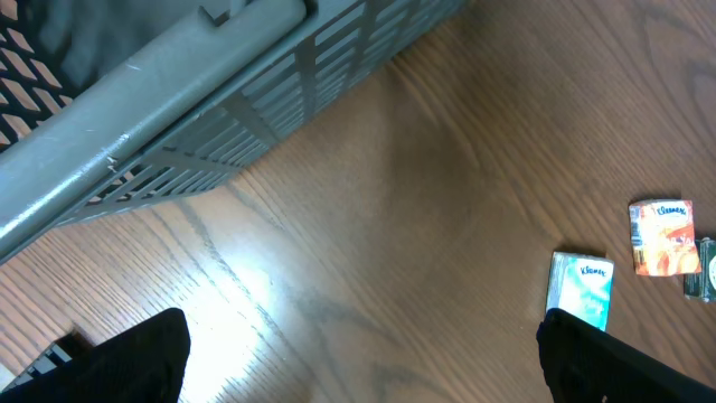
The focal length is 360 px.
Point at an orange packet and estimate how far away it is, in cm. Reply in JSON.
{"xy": [662, 217], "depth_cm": 35.5}
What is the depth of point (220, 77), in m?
0.114
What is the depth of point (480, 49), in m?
0.372
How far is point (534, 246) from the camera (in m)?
0.372
